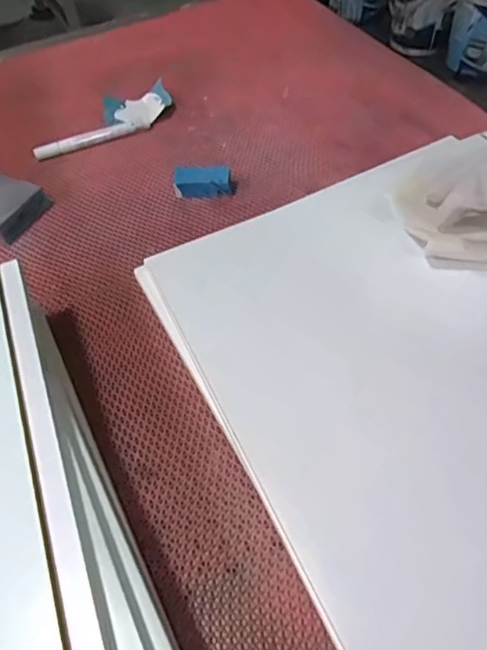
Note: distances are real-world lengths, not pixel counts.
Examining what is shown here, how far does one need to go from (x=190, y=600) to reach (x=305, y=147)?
478 millimetres

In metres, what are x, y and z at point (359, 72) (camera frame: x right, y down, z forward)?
(0.155, -0.337, 0.672)

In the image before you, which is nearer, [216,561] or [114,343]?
[216,561]

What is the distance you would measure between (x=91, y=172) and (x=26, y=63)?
0.794ft

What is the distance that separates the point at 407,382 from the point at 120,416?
8.98 inches

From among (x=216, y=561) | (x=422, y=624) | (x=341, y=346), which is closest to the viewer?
(x=422, y=624)

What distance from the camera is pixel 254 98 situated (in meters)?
0.657

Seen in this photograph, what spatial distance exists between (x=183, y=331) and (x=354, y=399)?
14.9 cm

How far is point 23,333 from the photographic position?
0.359 m

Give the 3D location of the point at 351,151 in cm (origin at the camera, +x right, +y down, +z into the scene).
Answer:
(12.7, -20.4, 59.2)

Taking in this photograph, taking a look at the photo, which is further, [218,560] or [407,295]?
[407,295]

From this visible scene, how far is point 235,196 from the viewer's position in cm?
55.3

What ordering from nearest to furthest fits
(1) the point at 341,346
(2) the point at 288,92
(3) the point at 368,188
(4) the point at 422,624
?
(4) the point at 422,624
(1) the point at 341,346
(3) the point at 368,188
(2) the point at 288,92

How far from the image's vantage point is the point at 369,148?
59.1 cm

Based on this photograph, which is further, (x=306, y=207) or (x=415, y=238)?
(x=306, y=207)

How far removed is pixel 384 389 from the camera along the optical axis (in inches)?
15.61

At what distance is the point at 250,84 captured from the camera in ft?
2.237

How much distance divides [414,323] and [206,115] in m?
0.405

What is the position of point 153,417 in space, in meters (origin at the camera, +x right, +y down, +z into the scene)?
(-0.071, 0.074, 0.399)

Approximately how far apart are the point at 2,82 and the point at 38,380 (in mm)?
532

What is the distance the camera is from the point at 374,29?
2054 mm

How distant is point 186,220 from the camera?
536mm

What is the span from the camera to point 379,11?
77.38 inches
